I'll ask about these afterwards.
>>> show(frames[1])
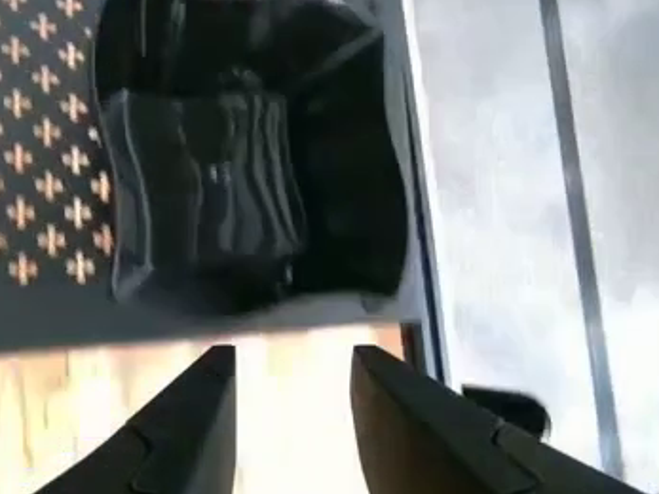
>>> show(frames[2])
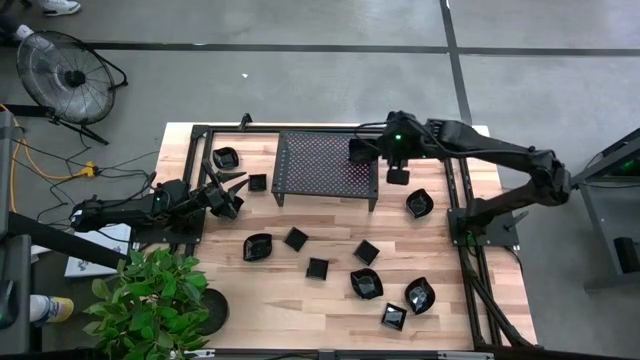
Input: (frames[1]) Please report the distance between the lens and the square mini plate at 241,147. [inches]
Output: 7.6 in
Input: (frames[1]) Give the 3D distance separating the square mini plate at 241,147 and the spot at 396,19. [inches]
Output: 3.6 in
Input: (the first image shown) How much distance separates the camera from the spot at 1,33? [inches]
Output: 6.5 in
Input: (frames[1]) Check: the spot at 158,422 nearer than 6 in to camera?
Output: Yes
